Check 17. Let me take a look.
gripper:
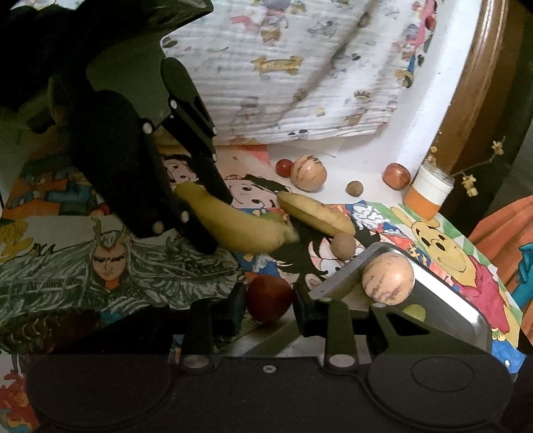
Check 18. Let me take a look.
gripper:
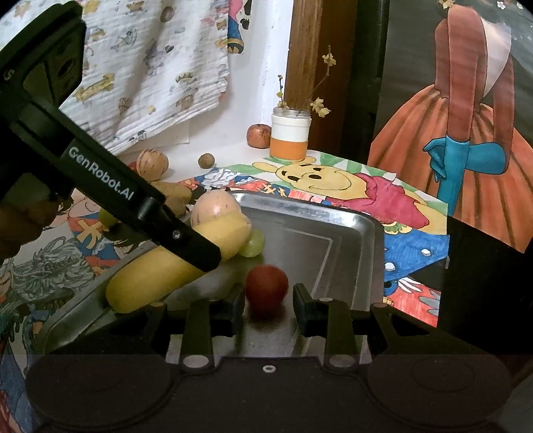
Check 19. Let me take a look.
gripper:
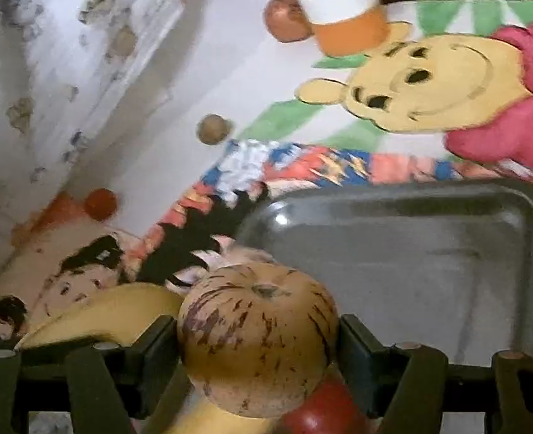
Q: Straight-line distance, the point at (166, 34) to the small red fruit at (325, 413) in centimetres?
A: 41.4cm
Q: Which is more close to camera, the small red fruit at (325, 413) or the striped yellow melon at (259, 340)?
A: the striped yellow melon
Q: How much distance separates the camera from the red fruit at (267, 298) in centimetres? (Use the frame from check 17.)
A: 14.3cm
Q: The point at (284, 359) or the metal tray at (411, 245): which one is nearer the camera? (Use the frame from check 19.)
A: the point at (284, 359)
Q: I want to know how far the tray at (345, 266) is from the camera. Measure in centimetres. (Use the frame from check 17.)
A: 24.0cm
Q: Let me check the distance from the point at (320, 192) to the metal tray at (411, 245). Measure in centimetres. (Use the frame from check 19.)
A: 7.7cm
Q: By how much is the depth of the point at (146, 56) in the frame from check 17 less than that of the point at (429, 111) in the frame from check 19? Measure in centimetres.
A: 23.5cm
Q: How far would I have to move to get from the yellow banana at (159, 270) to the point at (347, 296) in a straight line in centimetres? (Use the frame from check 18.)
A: 13.9cm
